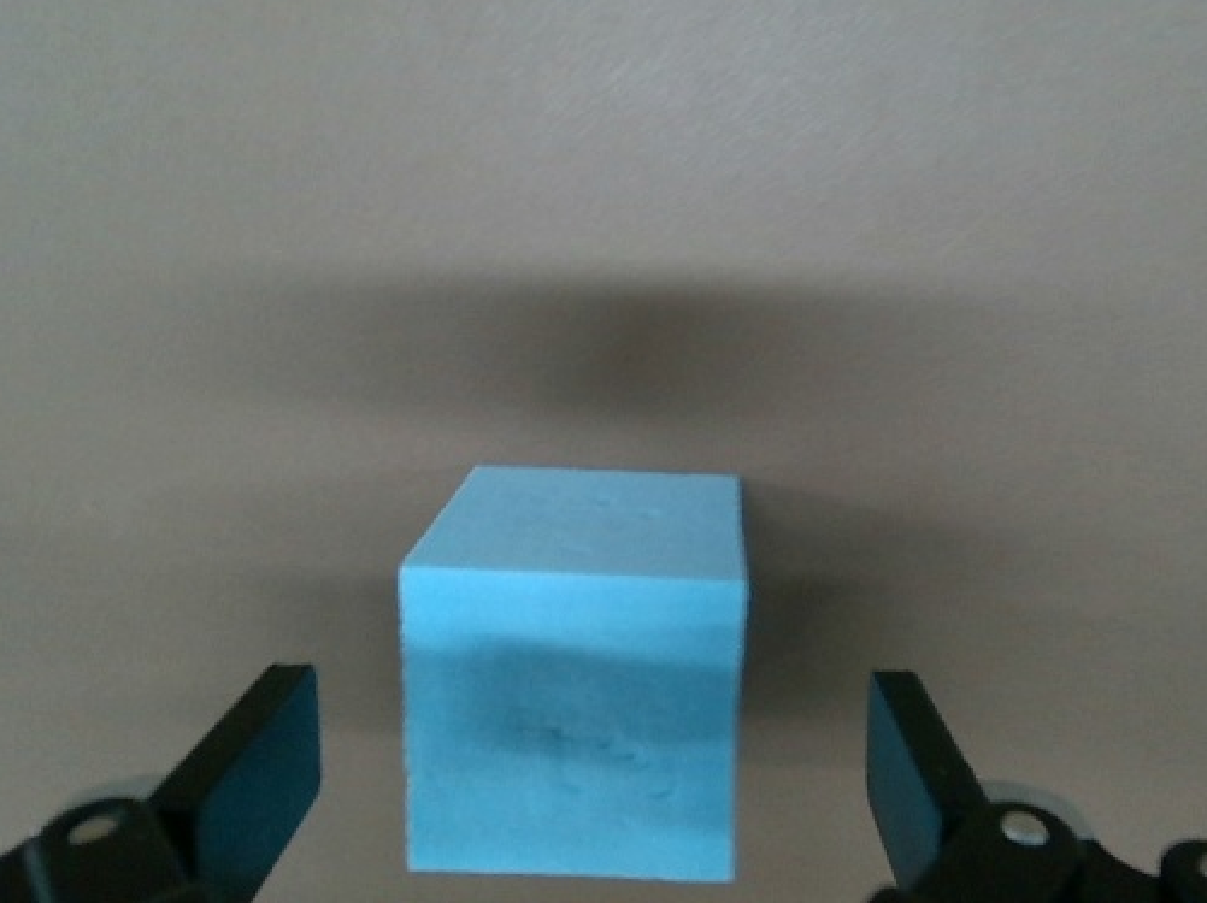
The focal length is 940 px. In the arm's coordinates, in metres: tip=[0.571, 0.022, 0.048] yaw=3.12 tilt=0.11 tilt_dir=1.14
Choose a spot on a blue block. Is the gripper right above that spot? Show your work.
Blue block: at (579, 699)
Where the gripper would land: (597, 688)
Error right in the image ≈ -0.003 m
Error up in the image ≈ 0.002 m
Image right, in the arm's axes = (cos(yaw), sin(yaw)) = (cos(3.12), sin(3.12)) = (-1.000, 0.022)
Image up, in the arm's axes = (-sin(yaw), cos(yaw)) = (-0.022, -1.000)
Move = error right · image right + error up · image up = -0.003 · (-1.000, 0.022) + 0.002 · (-0.022, -1.000) = (0.003, -0.002) m
New position = tip + move = (0.571, 0.022) + (0.003, -0.002) = (0.574, 0.020) m
Length of the move = √(0.003² + (-0.002)²) = 0.004 m
Lined up (within 0.02 m)? 0.004 < 0.02, so yes
